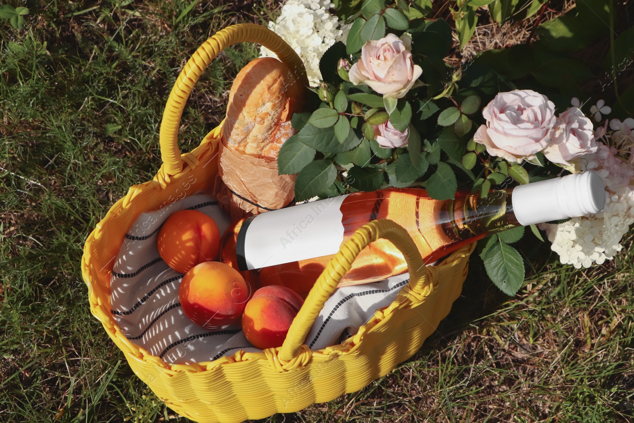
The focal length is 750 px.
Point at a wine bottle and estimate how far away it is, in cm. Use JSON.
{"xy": [414, 209], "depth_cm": 62.1}
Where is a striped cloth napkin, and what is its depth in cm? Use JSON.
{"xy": [194, 341], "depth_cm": 62.0}
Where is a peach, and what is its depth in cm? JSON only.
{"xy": [213, 294], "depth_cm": 60.3}
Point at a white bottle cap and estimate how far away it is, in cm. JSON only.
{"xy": [558, 198], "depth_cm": 50.1}
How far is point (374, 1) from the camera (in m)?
0.537
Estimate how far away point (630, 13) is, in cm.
71.9
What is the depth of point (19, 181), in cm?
79.9
